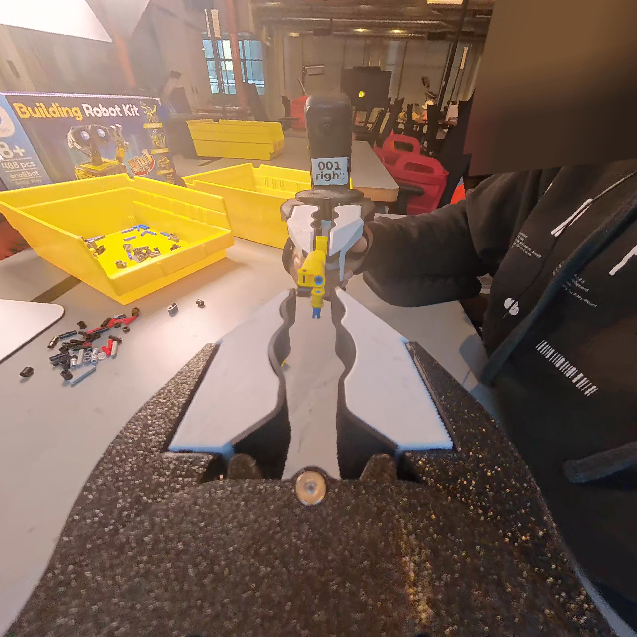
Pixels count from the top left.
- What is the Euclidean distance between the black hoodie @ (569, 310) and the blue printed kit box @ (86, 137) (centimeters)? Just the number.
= 75.9
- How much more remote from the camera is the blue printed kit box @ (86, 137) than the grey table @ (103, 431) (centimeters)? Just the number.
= 26.2
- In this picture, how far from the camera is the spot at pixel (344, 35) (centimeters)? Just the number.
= 444.7
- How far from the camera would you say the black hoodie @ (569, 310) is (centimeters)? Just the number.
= 20.7
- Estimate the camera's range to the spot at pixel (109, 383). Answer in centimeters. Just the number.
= 27.0
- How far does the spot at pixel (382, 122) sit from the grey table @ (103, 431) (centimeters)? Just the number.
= 445.9
